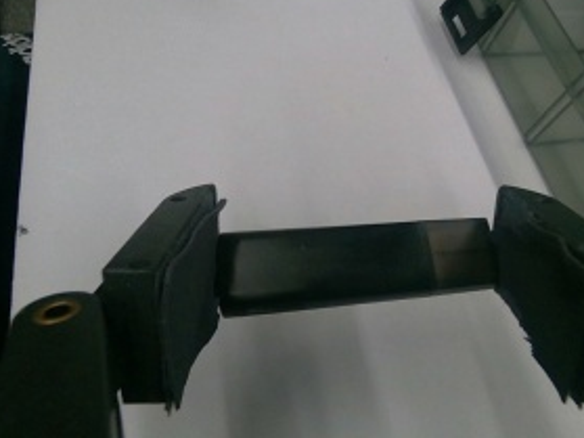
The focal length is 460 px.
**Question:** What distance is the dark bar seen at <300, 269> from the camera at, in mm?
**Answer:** 83 millimetres

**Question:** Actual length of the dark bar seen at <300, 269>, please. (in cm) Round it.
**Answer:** 5 centimetres

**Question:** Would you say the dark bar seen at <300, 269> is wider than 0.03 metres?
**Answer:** no

